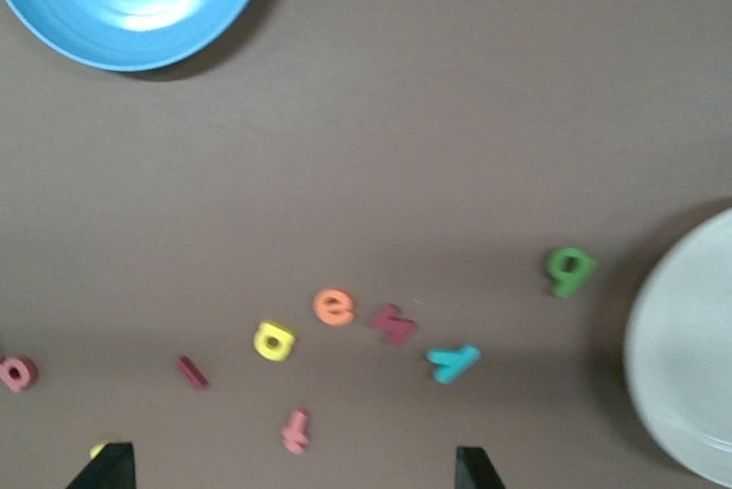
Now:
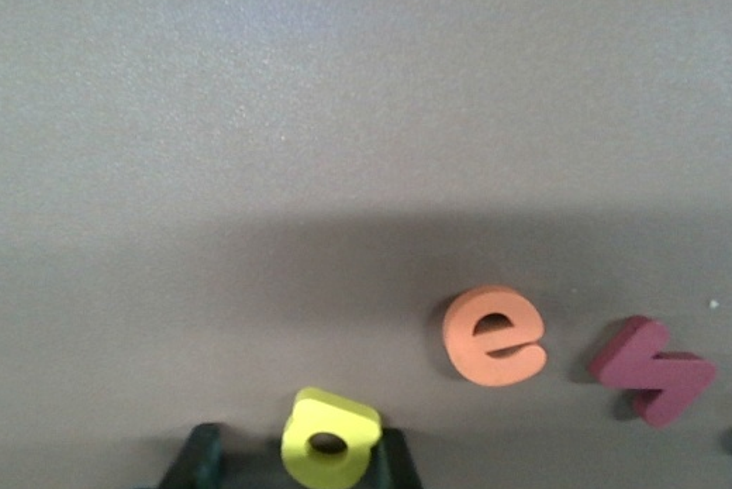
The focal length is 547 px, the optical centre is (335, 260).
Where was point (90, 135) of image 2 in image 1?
[194, 221]
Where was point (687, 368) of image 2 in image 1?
[402, 324]
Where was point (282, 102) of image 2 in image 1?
[262, 215]
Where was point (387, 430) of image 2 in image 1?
[296, 339]
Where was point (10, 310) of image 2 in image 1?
[159, 282]
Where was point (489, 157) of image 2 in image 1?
[335, 240]
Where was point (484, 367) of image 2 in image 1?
[329, 317]
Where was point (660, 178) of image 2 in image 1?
[398, 253]
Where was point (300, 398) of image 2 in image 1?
[263, 323]
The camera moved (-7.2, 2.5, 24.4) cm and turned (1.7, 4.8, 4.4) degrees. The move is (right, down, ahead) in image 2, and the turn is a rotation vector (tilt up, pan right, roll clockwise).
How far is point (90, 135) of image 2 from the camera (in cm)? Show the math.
In image 1: (194, 221)
Lens distortion: small
Without the rotation = (194, 221) rotated by (-1.7, -4.8, -4.4) degrees = (142, 249)
Parallax in y = 249 − 135 = 114 px
Pixels from centre = 249 − 260 = -11 px
Depth = (focal length × move down − pixels from centre × move ahead) / parallax = (547 × 2.5 − (-11) × 24.4) / 114 = (1367.5 − (-268.4)) / 114 = 1635.9 / 114 = 14.4 cm
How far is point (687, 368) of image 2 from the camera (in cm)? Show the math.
In image 1: (402, 324)
Lens distortion: small
Without the rotation = (402, 324) rotated by (-1.7, -4.8, -4.4) degrees = (361, 336)
Parallax in x = 361 − 687 = -326 px
Pixels from centre = 361 − 335 = 26 px
Depth = (focal length × move right − pixels from centre × move ahead) / parallax = (547 × (-7.2) − 26 × 24.4) / (-326) = (-3938.4 − 634.4) / (-326) = -4572.8 / (-326) = 14.0 cm
